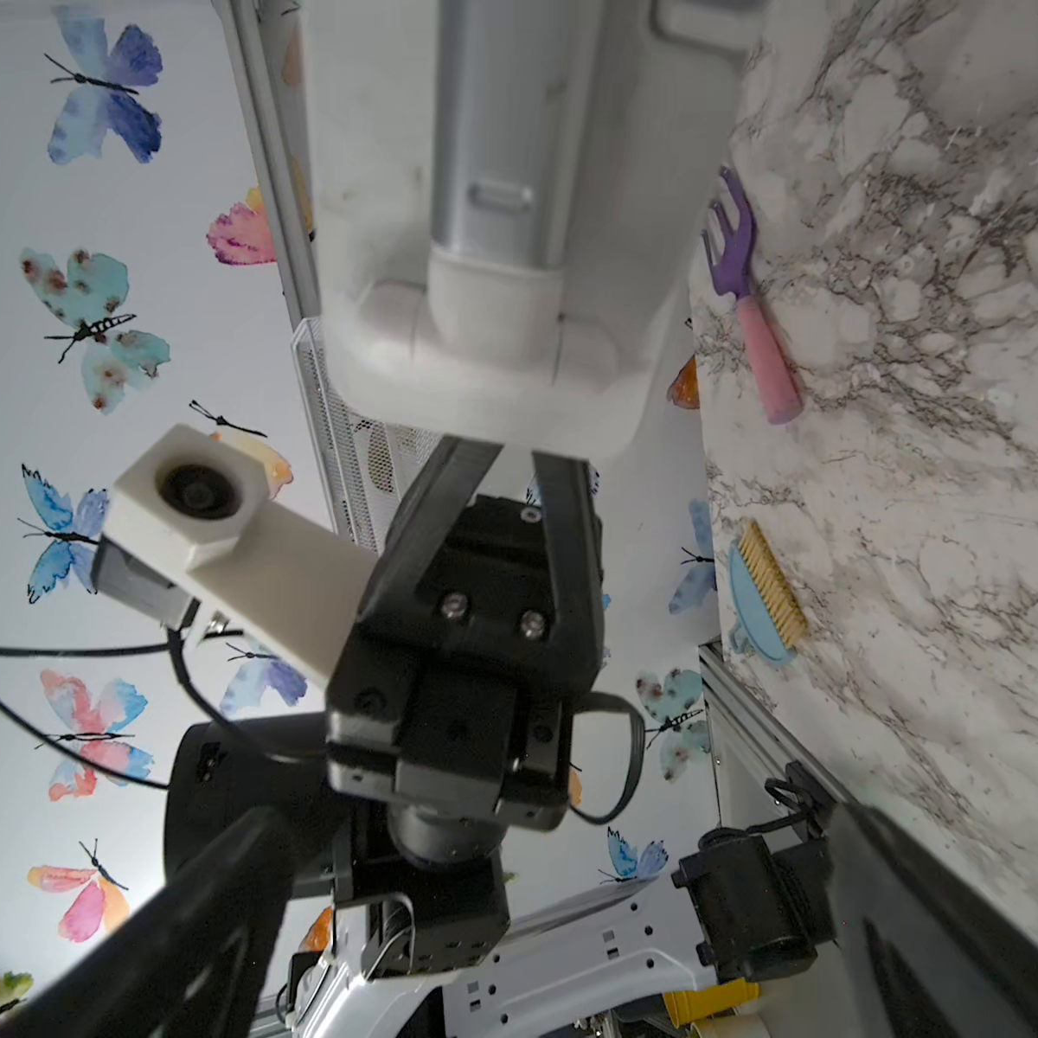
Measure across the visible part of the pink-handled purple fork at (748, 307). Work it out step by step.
Physical size: about 19.1 cm
Opposite edges: (721, 204), (779, 424)
Size in pixels = sqrt((779 - 721)^2 + (424 - 204)^2) = 228 px
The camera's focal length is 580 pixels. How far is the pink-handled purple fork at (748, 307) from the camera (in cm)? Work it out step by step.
Distance = focal length * physical size / size in pixels = 580 * 19.1 / 228 = 48.6 cm
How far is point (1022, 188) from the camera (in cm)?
25.4
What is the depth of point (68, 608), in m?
0.638
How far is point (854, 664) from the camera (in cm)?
44.0
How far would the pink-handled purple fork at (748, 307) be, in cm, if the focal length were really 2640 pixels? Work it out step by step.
Distance = focal length * physical size / size in pixels = 2640 * 19.1 / 228 = 221.2 cm
